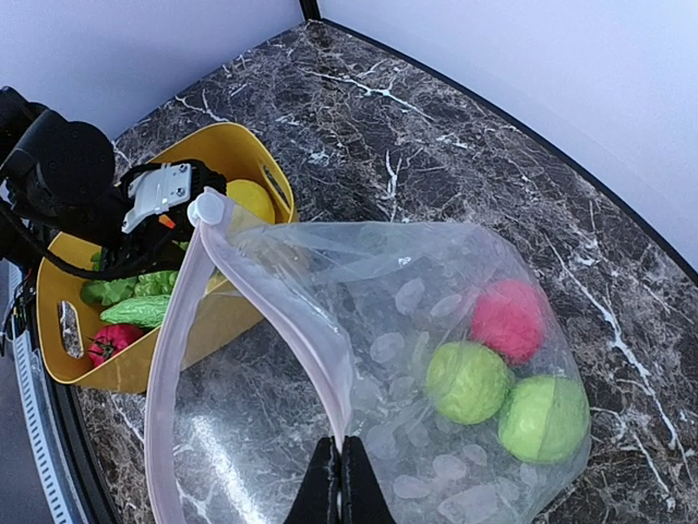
Prompt: Find the distance between the spot at pixel (307, 48) and the camera.
Response: 64.9 cm

Prompt: Find the distance between the spot at pixel (323, 42) and the camera.
Response: 65.2 cm

Prompt: Find the distance between the spot at pixel (323, 374) and the camera.
Response: 9.9 cm

Prompt: Find the distance between the spot at pixel (471, 34) and the camera.
Response: 44.8 cm

Prompt: Find the distance between the spot at pixel (474, 216) and the camera.
Response: 40.7 cm

